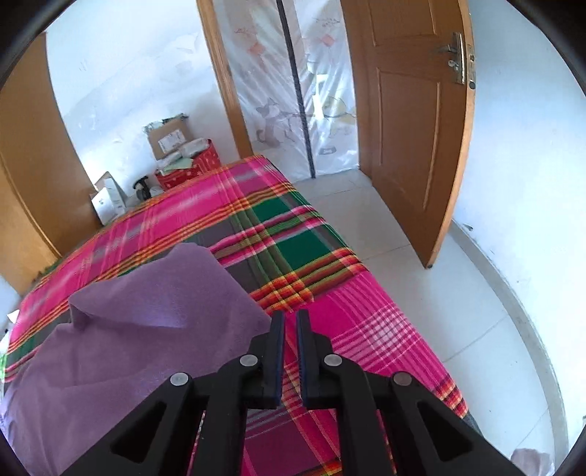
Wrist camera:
- extra depth of the spot at (300,67) over the spot at (423,85) (inches): 19.7
- depth to the spot at (171,196) (inches): 12.5
- the spot at (223,173) distance from lens (inches): 12.9
- the spot at (348,204) to the spot at (171,196) dist (inches): 46.4
- the spot at (453,145) depth (from camera) (inches): 20.7
- the spot at (348,204) distance from lens (inches): 52.7
- the spot at (288,208) z-depth (inches): 8.9
